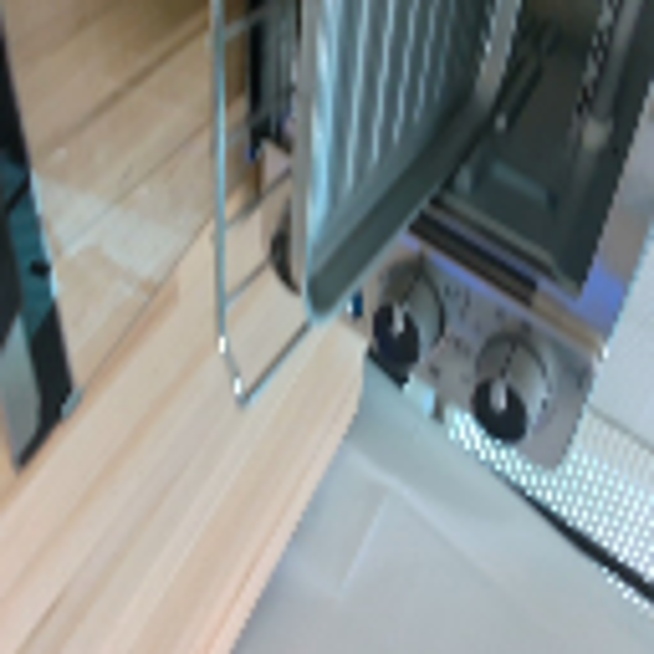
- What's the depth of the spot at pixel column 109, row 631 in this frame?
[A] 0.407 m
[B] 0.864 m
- [A]
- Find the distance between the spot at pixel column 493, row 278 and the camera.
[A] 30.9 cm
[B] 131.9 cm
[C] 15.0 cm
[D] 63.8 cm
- [A]
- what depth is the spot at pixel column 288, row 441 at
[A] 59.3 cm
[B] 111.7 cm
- [A]
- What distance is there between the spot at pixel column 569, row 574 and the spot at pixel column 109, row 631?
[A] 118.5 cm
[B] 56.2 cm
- [B]
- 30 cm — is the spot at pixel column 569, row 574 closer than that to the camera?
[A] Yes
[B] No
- [B]
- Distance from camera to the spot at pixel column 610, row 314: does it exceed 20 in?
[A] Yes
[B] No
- [B]
